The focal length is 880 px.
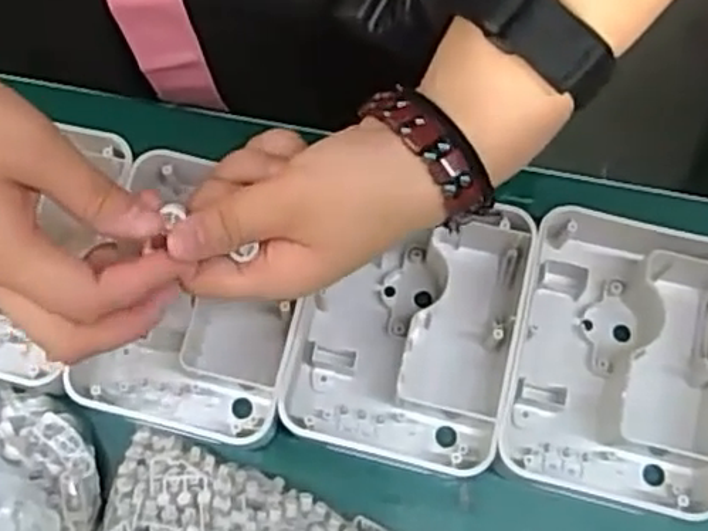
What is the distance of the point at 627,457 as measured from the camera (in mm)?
416

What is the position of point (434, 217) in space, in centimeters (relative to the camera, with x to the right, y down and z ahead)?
(2.9, -1.7, 31.7)

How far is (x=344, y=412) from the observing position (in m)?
0.425

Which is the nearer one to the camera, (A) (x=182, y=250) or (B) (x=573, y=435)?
(A) (x=182, y=250)

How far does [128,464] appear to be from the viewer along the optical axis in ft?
1.328

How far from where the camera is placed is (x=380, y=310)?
437mm

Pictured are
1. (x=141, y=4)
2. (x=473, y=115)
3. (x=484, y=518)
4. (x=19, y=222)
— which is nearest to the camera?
(x=19, y=222)

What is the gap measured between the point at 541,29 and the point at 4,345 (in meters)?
0.294

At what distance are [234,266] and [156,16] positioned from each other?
0.128 meters

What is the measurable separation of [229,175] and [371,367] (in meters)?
0.139

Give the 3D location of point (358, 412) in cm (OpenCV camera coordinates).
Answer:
(0.2, 7.1, 42.5)

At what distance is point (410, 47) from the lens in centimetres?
35.3

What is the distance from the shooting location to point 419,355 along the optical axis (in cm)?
42.4

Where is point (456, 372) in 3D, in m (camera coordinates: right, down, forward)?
(0.049, 0.051, 0.426)

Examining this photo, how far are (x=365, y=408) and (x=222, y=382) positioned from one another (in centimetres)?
7.0

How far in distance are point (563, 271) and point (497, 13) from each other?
0.532ft

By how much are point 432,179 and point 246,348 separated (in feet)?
0.533

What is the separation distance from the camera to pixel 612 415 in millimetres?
420

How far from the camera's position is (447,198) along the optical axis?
0.313 meters

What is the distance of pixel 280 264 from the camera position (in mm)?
321

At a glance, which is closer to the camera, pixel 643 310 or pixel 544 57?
pixel 544 57

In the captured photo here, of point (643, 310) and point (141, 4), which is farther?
point (643, 310)

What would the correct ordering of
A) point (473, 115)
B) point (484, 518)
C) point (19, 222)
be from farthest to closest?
point (484, 518) → point (473, 115) → point (19, 222)
